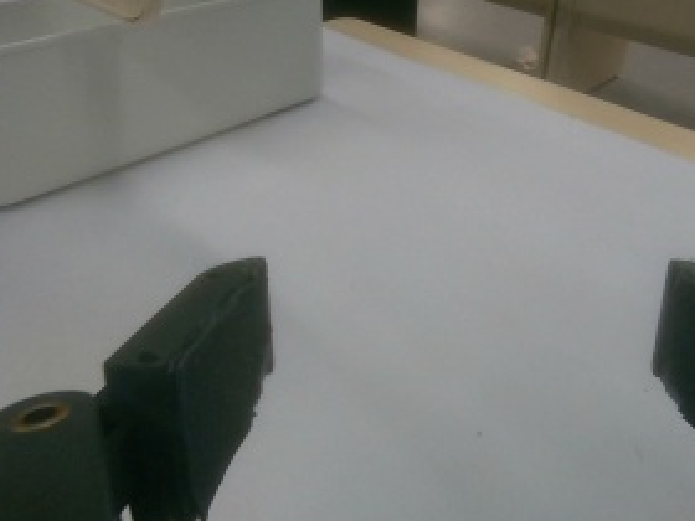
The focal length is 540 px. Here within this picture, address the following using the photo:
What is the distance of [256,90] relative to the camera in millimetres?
419

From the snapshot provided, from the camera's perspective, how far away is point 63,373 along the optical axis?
0.850ft

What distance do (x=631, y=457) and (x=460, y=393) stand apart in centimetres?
7.2

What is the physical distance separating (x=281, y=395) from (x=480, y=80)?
414mm

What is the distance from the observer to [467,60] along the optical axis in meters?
0.574

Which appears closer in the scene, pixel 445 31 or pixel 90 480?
pixel 90 480

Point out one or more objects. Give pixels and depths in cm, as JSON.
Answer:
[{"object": "bin", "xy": [75, 73], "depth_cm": 34.0}]

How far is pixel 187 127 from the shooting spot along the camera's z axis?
40.1 cm

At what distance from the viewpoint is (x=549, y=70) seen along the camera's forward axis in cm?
179.8

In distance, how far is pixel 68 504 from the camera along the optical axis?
0.170 ft

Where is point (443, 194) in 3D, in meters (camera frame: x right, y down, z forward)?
(0.063, -0.043, 0.346)

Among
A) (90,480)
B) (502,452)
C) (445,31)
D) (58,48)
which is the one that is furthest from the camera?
(445,31)

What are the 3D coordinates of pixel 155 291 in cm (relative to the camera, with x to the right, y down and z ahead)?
(-9.9, 1.6, 29.7)

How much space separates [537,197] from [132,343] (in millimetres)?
311

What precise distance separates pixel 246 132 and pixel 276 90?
0.042 metres

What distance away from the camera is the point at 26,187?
0.357 meters

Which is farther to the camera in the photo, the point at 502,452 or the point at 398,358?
the point at 398,358

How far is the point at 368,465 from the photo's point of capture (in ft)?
0.693
